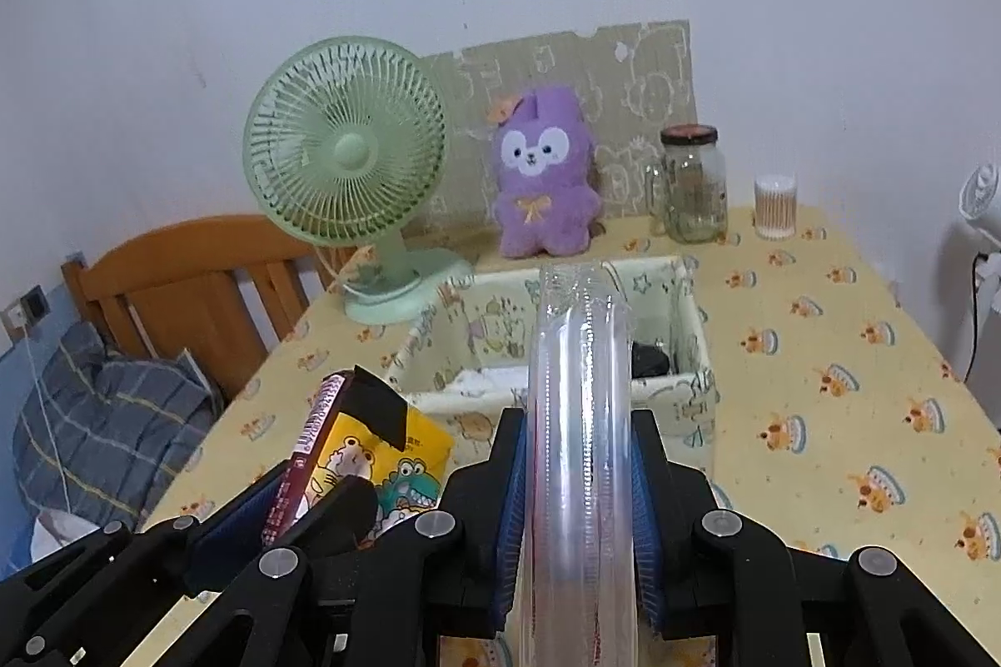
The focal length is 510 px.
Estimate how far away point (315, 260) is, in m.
0.793
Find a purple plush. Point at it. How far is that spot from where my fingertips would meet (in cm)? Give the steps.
Where the fingertips would meet: pixel (580, 437), depth ≈ 12.9 cm
Purple plush: pixel (545, 208), depth ≈ 63.5 cm
Ahead = object depth − fingertip depth = 63.5 − 12.9 = 50.6 cm
Right of the fingertips ≈ -4.0 cm
Down from the fingertips ≈ -14.5 cm
Total distance = √(ahead² + right² + down²) = √(50.6² + (-4.0)² + (-14.5)²) = 52.8 cm
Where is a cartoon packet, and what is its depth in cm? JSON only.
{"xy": [360, 430], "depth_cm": 14.7}
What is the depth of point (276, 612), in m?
0.052
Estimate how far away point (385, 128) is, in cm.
45.8
